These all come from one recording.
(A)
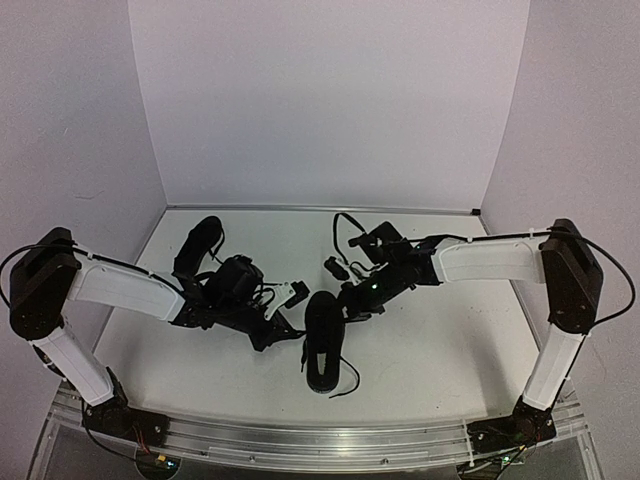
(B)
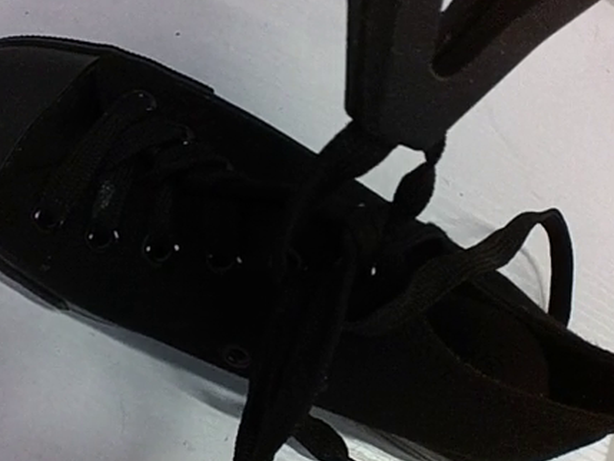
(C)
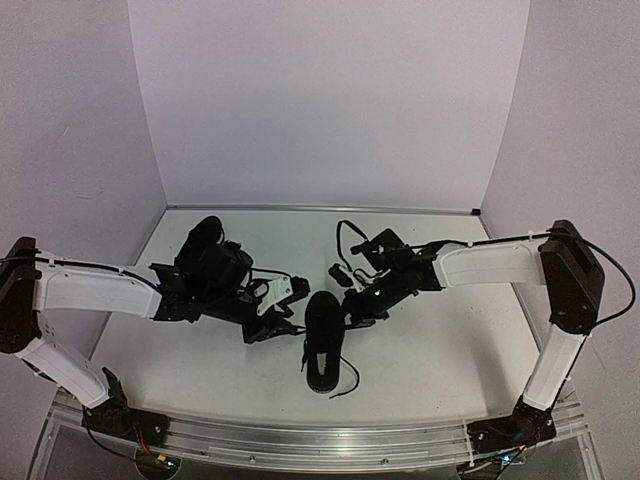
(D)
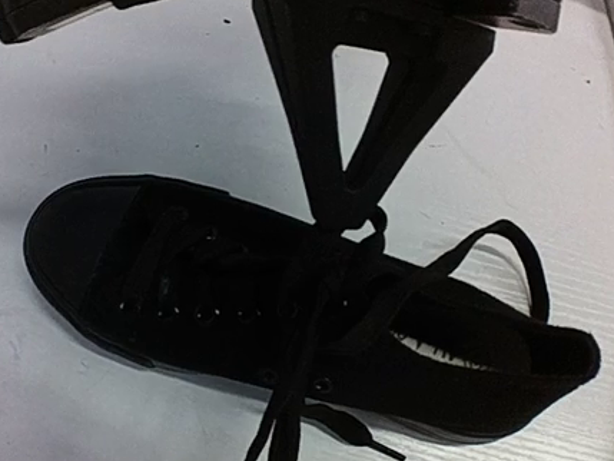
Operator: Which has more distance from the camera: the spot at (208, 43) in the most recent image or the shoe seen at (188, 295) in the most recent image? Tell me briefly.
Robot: The spot at (208, 43) in the most recent image, it's more distant.
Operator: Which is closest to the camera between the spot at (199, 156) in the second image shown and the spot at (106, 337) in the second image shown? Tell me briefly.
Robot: It's the spot at (199, 156) in the second image shown.
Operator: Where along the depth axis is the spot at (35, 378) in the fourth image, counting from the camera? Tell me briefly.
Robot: I'd say 20.8 cm.
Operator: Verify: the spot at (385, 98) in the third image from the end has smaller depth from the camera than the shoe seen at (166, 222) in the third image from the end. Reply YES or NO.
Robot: YES
